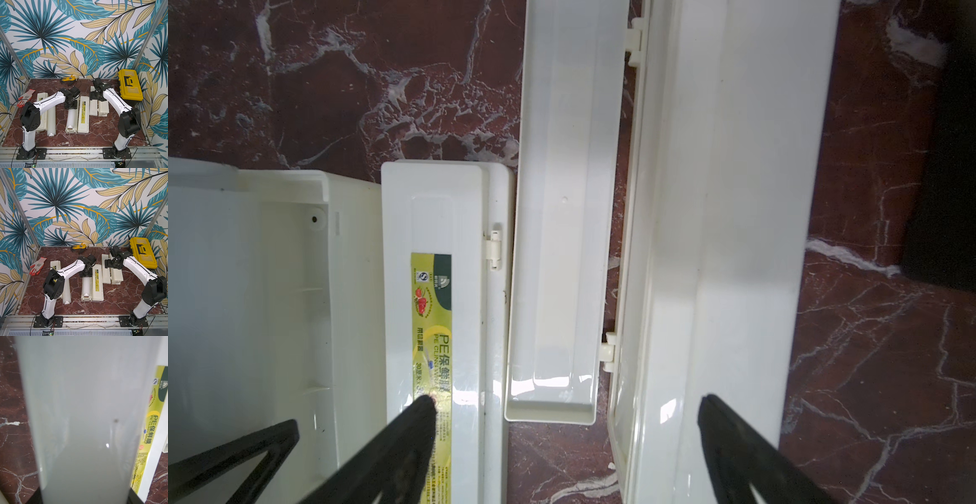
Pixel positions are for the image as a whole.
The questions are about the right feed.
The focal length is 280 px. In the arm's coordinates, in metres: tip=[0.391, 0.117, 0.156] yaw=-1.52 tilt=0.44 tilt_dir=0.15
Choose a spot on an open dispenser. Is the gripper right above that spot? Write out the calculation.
Open dispenser: pixel (715, 218)
Spot straight below the gripper: (574, 308)
Gap right in the image: about 0.068 m
Gap up in the image: about 0.064 m
Image right, in the arm's axes = (cos(yaw), sin(yaw)) = (cos(-1.52), sin(-1.52)) = (0.051, -0.999)
Image up, in the arm's axes = (-sin(yaw), cos(yaw)) = (0.999, 0.051)
Move = gap right * image right + gap up * image up = 0.068 * (0.051, -0.999) + 0.064 * (0.999, 0.051) = (0.067, -0.065) m
New position = tip + move = (0.391, 0.117) + (0.067, -0.065) = (0.458, 0.052) m
Distance to move = sqrt(0.067^2 + (-0.065)^2) = 0.093 m
Lined up (within 0.02 m)? 0.093 >= 0.02, so no
